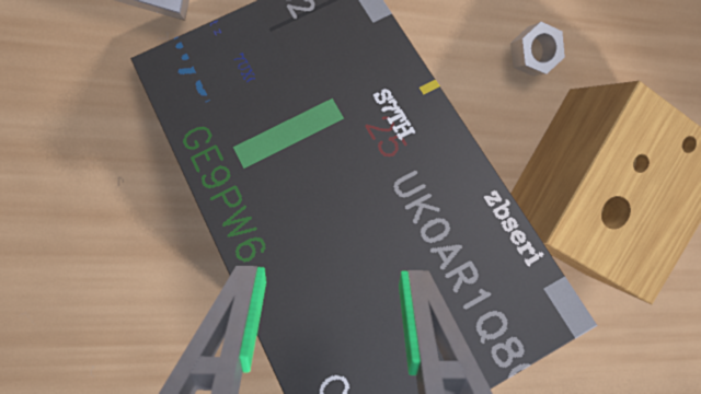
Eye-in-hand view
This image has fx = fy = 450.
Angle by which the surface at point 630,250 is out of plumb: 90 degrees
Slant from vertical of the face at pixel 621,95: 0 degrees
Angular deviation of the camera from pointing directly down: 14 degrees
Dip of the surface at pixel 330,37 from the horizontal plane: 27 degrees
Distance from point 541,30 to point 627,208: 3 inches
